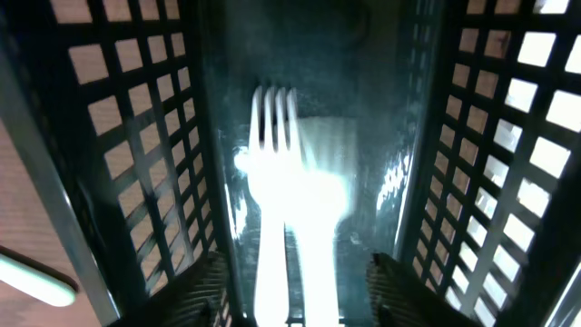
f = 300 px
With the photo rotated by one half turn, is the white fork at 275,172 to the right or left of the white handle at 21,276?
left
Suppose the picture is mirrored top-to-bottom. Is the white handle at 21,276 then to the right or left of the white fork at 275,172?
left
